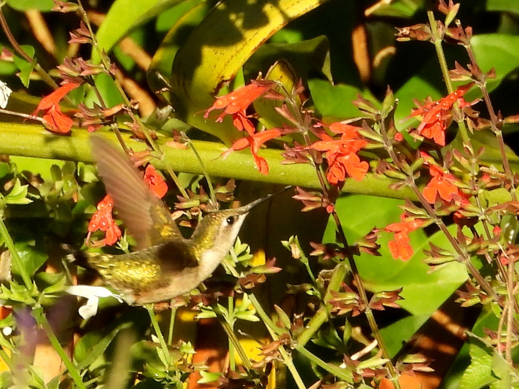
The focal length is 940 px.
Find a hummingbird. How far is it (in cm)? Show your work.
Pixel: (157, 237)
Opposite edges: (91, 151), (204, 279)
Size in the image = √((204 - 91)² + (279 - 151)²) = 171 px
Real size ≈ 6.2 cm
Depth = focal length × real size / size in the image = 940 × 6.2 / 171 = 34.1 cm
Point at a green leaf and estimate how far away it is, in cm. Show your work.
Pixel: (396, 269)
Opposite edges: (352, 196), (430, 314)
Size in the image = √((430 - 352)² + (314 - 196)²) = 141 px
Real size ≈ 6.0 cm
Depth = focal length × real size / size in the image = 940 × 6.0 / 141 = 40.0 cm
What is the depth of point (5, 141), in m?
0.348
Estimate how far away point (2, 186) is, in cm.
41.2
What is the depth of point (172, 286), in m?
0.341
